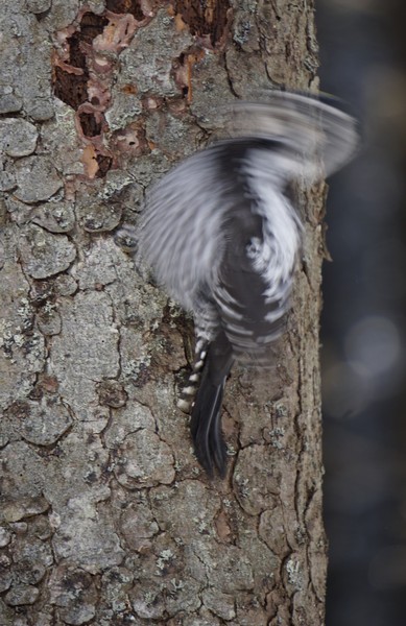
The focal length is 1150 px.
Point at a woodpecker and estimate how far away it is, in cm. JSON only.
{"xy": [237, 239], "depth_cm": 61.2}
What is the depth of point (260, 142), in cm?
60.2
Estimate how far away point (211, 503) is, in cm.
60.1
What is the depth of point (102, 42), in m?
0.588
